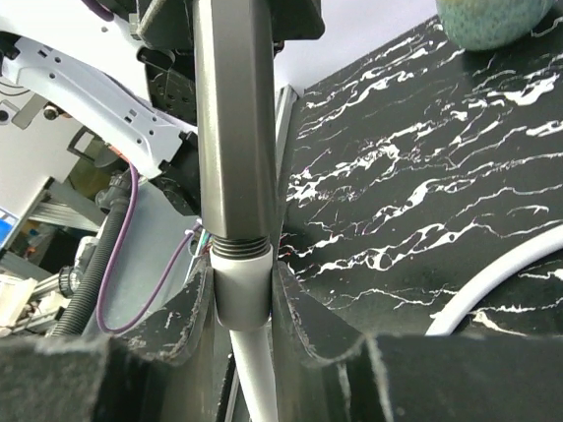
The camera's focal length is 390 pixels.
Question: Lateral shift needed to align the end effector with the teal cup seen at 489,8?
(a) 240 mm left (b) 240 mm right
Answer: b

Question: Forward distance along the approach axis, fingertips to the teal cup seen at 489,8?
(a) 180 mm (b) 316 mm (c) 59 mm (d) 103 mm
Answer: b

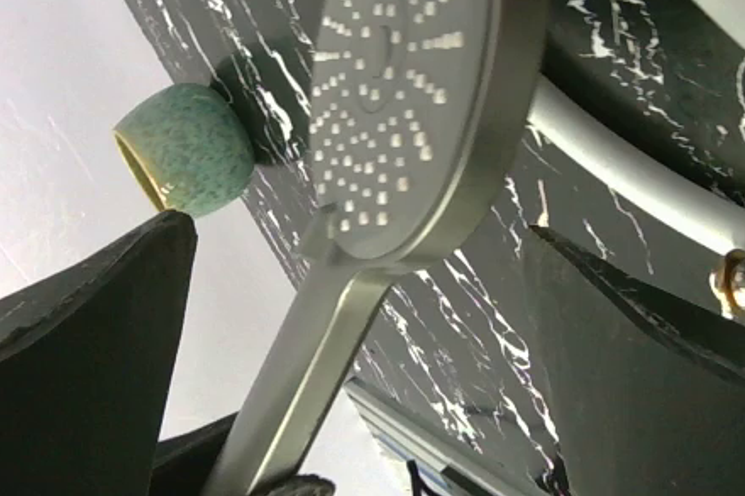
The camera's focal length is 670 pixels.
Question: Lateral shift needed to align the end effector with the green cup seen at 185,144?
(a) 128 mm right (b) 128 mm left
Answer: b

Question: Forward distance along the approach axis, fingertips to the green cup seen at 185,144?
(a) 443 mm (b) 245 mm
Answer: b

